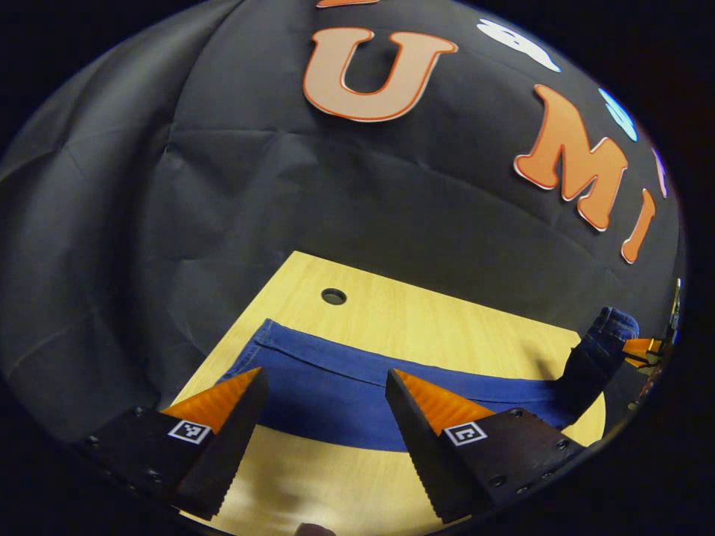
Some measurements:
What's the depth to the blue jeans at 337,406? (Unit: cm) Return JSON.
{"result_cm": 28.2}
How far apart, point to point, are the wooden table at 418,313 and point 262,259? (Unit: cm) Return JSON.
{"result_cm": 44.5}
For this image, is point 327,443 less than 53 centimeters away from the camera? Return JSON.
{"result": true}
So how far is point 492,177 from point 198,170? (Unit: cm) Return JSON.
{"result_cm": 67.1}
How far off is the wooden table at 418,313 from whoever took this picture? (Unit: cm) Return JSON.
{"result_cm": 55.9}
